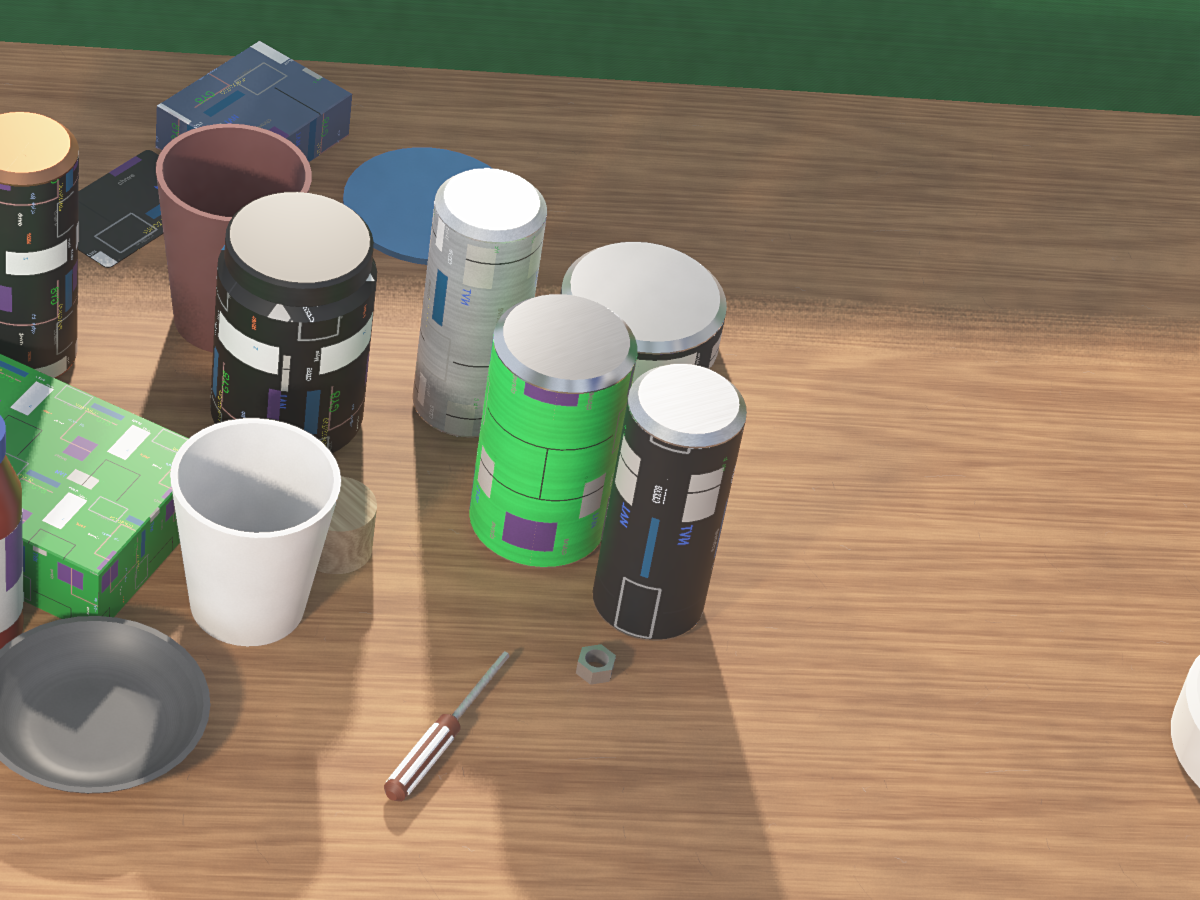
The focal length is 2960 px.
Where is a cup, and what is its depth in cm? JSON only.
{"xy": [253, 497], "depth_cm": 136.0}
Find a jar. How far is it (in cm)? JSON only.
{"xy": [294, 316], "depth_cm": 136.7}
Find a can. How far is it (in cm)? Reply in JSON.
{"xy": [473, 289], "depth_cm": 139.4}
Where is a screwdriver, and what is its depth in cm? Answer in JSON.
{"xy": [434, 742], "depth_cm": 130.7}
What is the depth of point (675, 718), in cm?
135.1
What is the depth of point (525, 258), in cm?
139.0
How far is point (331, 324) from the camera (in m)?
1.374
